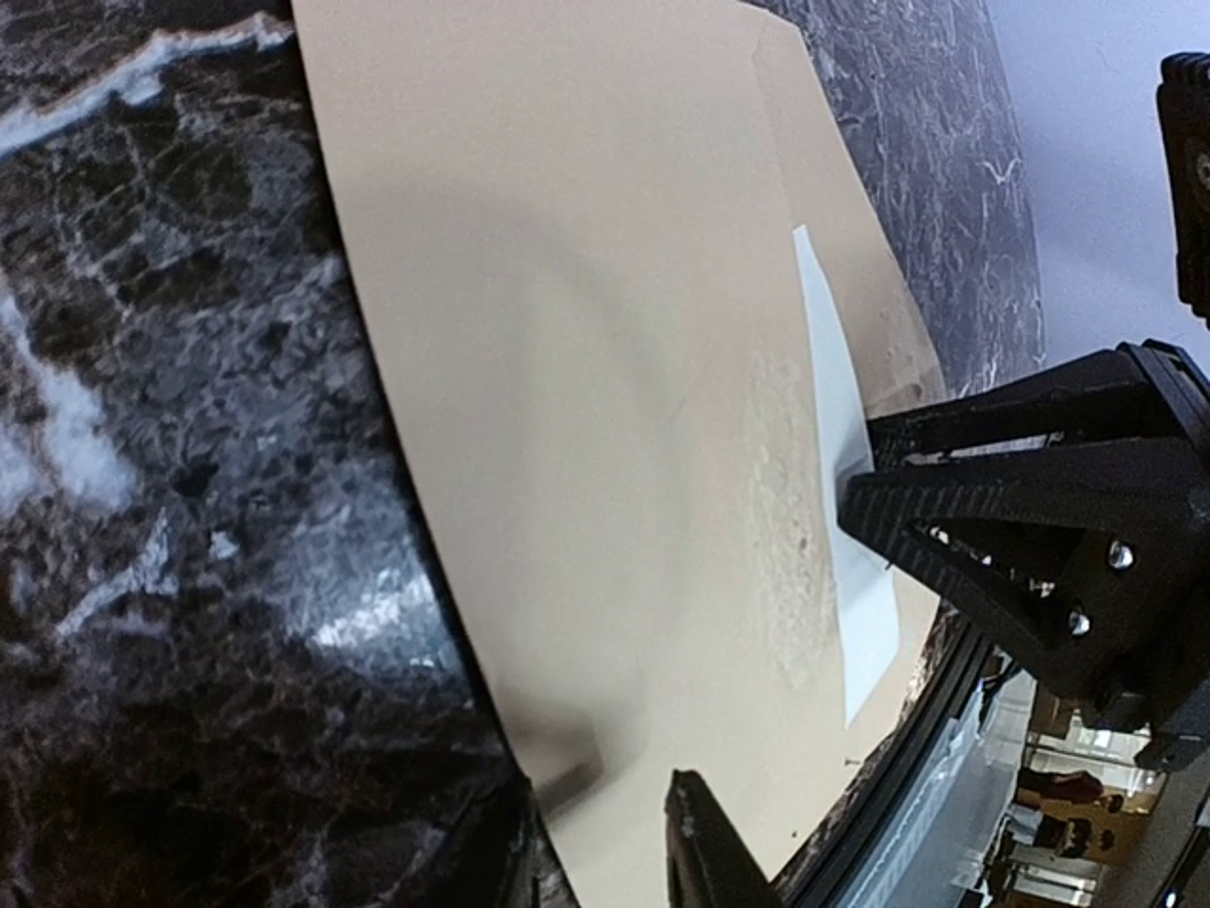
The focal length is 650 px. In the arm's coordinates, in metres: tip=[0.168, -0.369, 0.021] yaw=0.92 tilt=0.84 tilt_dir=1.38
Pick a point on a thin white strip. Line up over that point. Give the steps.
Thin white strip: at (866, 610)
Going straight down, the gripper lands at: (568, 781)
Error right in the image ≈ 0.110 m
Error up in the image ≈ 0.003 m
Image right, in the arm's axes = (cos(yaw), sin(yaw)) = (cos(0.92), sin(0.92)) = (0.606, 0.796)
Image up, in the arm's axes = (-sin(yaw), cos(yaw)) = (-0.796, 0.606)
Move = error right · image right + error up · image up = 0.110 · (0.606, 0.796) + 0.003 · (-0.796, 0.606) = (0.064, 0.089) m
New position = tip + move = (0.168, -0.369) + (0.064, 0.089) = (0.232, -0.280) m
Length of the move = √(0.064² + 0.089²) = 0.110 m
Lined up before moving (within 0.02 m)? 0.110 ≥ 0.02, so no
